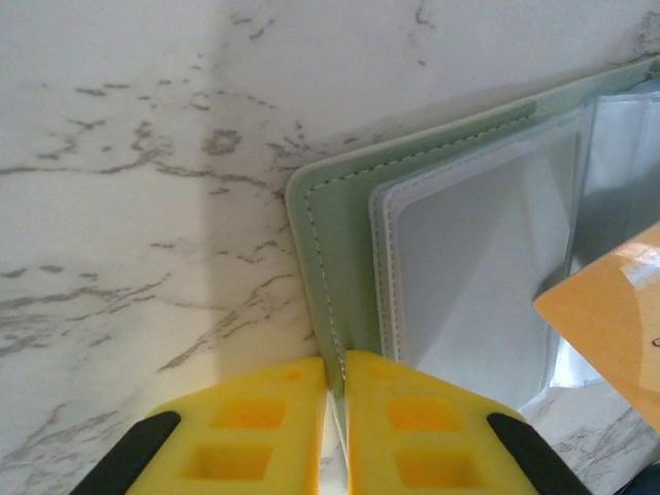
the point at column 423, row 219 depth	8.2 centimeters
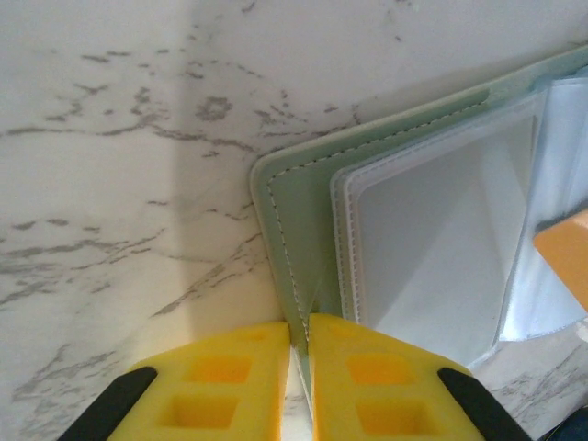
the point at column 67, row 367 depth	6.7 centimeters
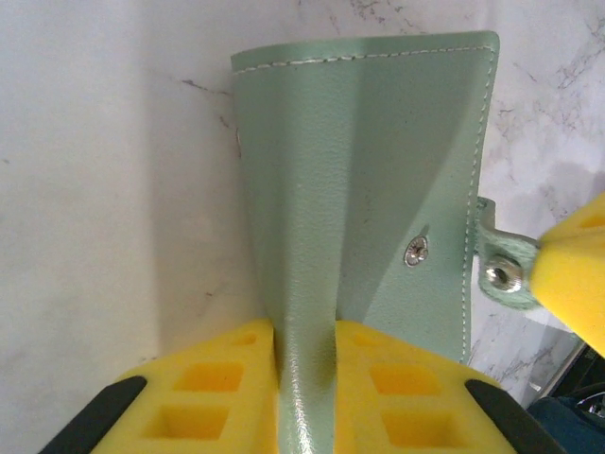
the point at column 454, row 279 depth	10.9 centimeters
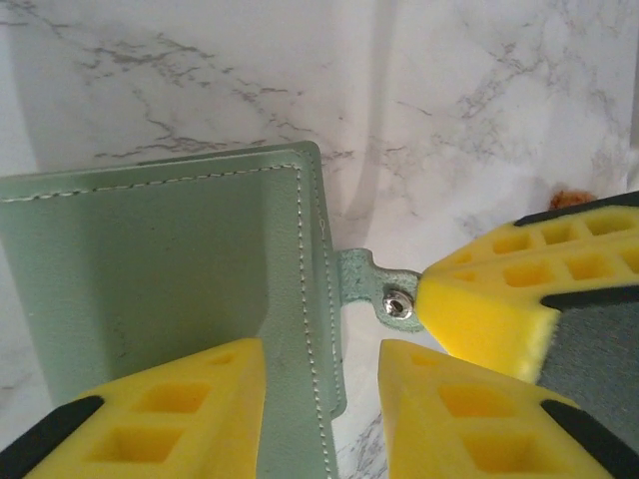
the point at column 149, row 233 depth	7.7 centimeters
